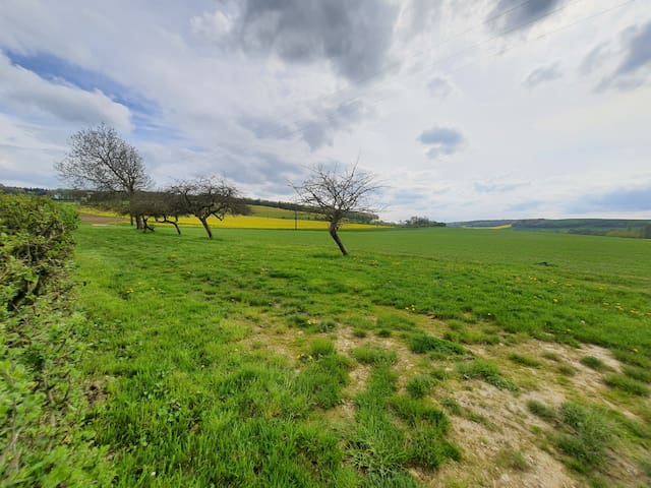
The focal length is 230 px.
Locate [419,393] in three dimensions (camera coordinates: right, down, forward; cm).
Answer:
(129, 206, 318)

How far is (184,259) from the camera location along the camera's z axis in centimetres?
1172

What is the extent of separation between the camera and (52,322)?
2.24 m

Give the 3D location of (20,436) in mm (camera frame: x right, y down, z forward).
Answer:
(-1761, 1114, 1339)

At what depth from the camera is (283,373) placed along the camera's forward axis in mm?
3418

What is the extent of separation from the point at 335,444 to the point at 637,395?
181 inches

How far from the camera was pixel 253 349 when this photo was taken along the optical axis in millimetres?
4133

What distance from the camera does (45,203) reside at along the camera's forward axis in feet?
17.0

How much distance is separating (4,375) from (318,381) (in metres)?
2.92

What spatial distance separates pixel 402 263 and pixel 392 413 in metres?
11.0

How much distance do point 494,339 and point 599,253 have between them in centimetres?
4029

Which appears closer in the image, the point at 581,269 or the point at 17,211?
the point at 17,211

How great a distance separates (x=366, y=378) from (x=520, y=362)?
2927 mm

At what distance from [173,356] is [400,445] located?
3388 millimetres

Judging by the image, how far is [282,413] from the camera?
273 centimetres

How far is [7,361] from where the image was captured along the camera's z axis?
1240 millimetres

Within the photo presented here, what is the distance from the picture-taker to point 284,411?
2.76 m

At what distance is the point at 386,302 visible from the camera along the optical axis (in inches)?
272

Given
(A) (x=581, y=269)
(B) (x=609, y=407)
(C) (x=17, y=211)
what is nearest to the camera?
(B) (x=609, y=407)

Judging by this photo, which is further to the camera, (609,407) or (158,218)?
(158,218)

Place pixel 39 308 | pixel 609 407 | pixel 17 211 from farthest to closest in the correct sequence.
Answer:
pixel 17 211, pixel 609 407, pixel 39 308

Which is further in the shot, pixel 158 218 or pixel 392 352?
pixel 158 218

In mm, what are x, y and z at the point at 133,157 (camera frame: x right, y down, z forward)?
(-23783, -10788, 28734)
